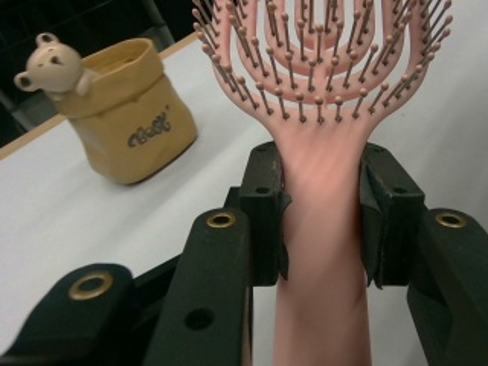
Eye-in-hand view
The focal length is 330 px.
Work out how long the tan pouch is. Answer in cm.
10.0
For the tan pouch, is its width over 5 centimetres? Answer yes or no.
yes
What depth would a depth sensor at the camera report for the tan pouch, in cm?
22.0
